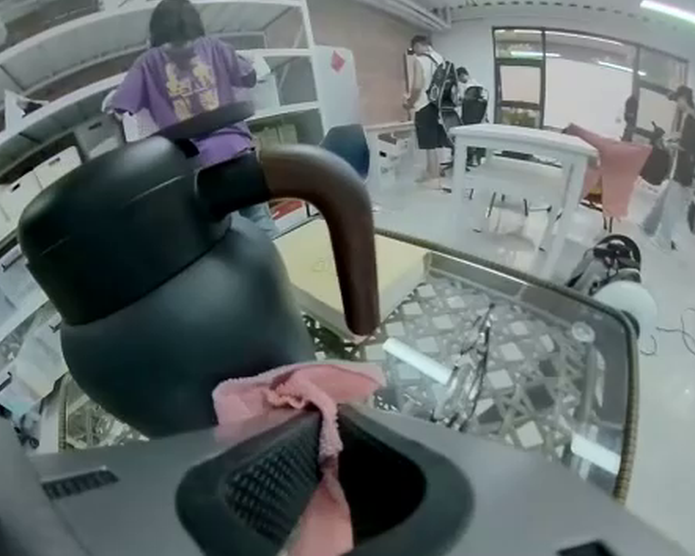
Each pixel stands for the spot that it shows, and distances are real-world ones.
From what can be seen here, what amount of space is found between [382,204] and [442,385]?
2344 mm

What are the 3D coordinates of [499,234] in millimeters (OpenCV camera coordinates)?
(1190, -346, 1690)

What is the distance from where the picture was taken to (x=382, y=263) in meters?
0.29

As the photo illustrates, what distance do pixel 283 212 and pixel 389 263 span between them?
6.074ft

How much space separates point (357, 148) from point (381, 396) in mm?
1737

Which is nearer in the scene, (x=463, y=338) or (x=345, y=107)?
(x=463, y=338)

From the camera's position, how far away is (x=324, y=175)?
0.282 feet

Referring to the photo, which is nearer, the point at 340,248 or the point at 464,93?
the point at 340,248

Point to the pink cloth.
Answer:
[294,395]

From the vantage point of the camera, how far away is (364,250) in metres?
0.11

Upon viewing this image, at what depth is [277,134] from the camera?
1.74 metres

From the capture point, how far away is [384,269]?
27.8 cm

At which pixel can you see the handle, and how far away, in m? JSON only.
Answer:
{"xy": [340, 223], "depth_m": 0.099}

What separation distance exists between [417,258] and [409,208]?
212.4 centimetres

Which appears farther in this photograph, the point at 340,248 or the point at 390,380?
the point at 390,380

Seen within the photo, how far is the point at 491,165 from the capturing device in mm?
1121

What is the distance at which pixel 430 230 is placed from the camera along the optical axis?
72.49 inches

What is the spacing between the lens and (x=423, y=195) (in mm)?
2475

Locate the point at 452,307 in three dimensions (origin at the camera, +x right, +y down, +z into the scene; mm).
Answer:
(133, 36, 287)
